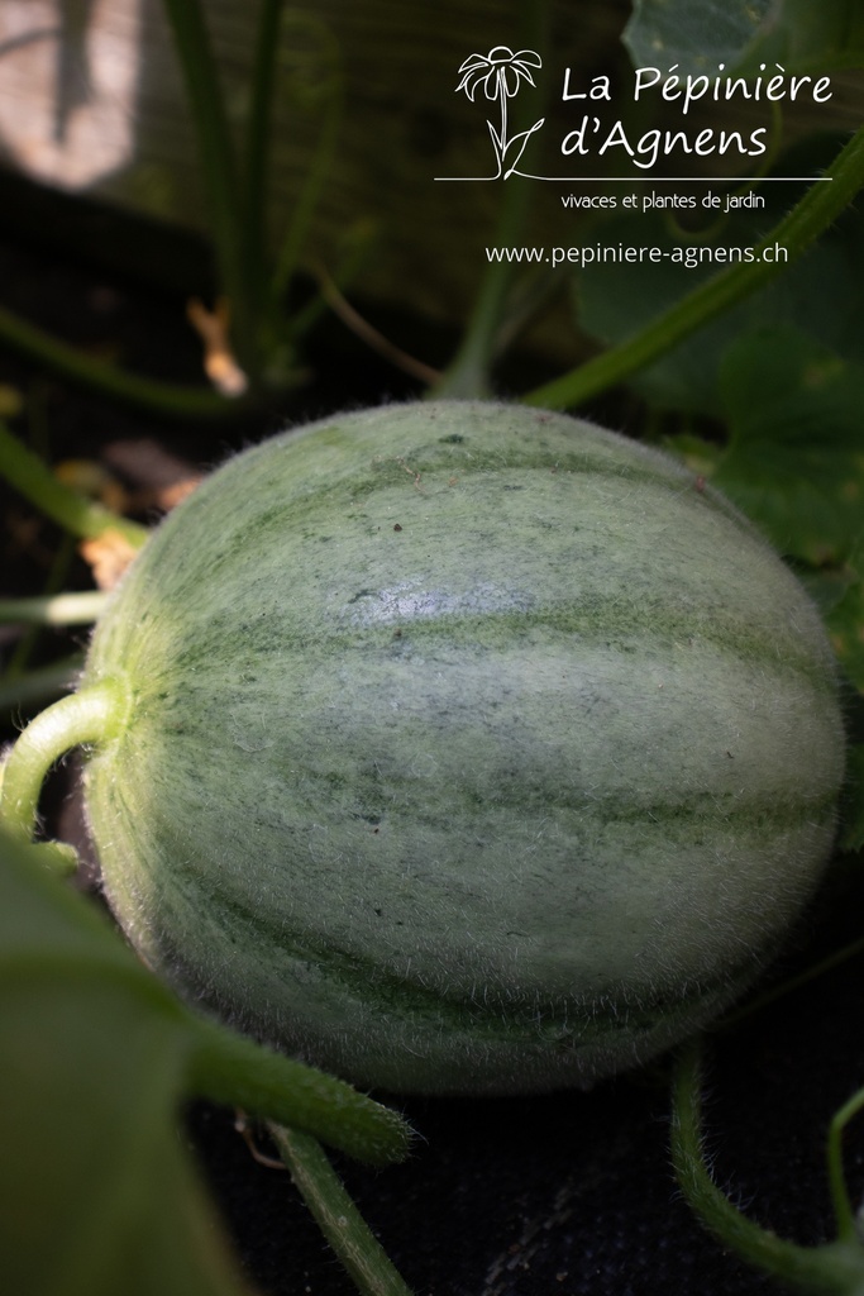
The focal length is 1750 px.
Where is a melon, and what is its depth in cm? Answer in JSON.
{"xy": [461, 749], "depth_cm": 29.9}
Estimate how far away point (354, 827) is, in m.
0.30
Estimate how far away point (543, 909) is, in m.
0.30
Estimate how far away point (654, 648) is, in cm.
30.8
